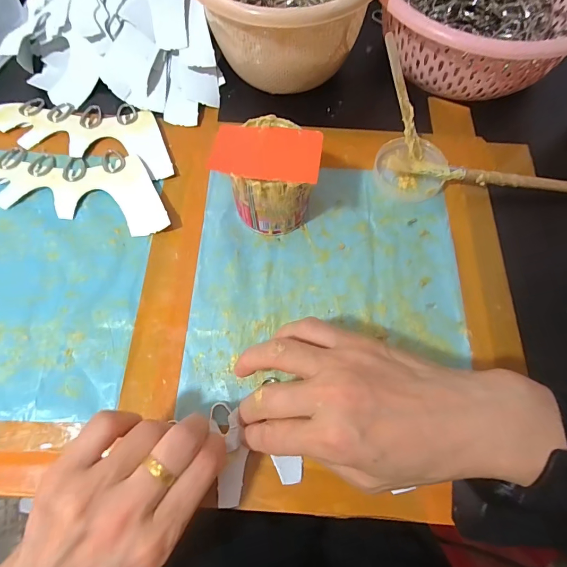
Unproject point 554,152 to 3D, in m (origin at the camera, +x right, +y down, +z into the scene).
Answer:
(0.315, -0.153, 0.419)

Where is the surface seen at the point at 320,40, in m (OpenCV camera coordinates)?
(0.033, -0.214, 0.316)

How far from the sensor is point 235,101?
0.398 metres

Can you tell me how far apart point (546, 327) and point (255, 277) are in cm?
35.9

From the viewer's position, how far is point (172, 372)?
0.903 feet

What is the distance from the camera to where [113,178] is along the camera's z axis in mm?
341

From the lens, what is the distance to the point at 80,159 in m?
0.353

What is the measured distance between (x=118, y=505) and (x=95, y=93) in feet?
1.289

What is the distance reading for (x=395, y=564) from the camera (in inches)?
14.13

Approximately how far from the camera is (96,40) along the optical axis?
373 mm

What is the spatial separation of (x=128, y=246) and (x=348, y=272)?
0.193 metres

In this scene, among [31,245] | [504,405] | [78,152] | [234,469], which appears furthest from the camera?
[78,152]

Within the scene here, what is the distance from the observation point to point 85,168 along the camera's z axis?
349mm

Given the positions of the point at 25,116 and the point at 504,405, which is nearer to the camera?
the point at 504,405

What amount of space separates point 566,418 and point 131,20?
48.9 cm

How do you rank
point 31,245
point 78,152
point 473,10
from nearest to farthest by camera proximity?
point 31,245 → point 78,152 → point 473,10

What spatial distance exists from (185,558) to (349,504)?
23.2cm

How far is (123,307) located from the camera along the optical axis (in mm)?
294

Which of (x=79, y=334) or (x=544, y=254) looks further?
(x=544, y=254)

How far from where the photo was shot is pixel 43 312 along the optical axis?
0.957 feet

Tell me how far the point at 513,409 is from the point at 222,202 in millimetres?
268

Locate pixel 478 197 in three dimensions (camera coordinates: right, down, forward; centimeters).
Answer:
(17.9, -7.9, 33.1)
